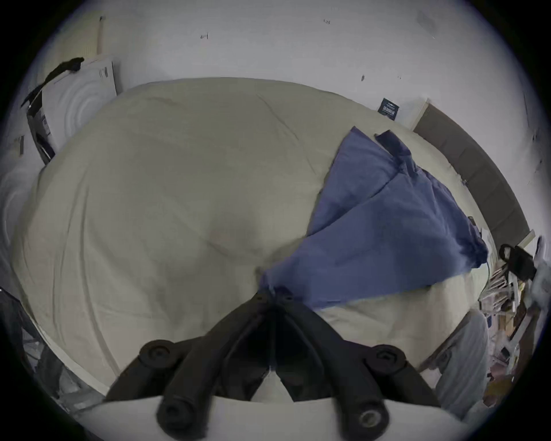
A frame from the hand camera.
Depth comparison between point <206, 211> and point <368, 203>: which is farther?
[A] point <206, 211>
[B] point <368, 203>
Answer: B
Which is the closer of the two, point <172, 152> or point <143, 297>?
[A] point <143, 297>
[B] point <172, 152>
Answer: A
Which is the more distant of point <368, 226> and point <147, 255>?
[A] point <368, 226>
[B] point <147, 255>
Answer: A
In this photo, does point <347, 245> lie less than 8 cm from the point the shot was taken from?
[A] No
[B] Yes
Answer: A
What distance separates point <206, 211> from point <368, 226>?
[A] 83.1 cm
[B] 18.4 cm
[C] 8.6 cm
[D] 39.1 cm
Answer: B
